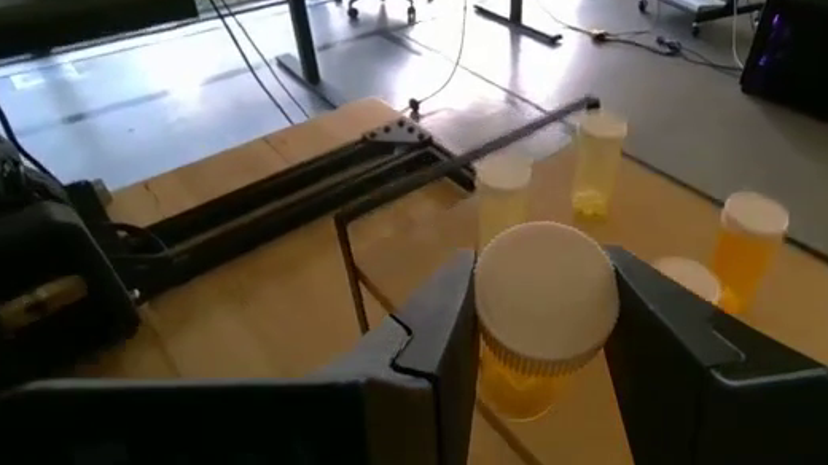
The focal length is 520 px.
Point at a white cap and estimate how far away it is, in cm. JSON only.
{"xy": [548, 301], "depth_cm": 8.6}
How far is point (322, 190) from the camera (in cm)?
53.6
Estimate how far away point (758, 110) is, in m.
2.40
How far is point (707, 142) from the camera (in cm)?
218.1
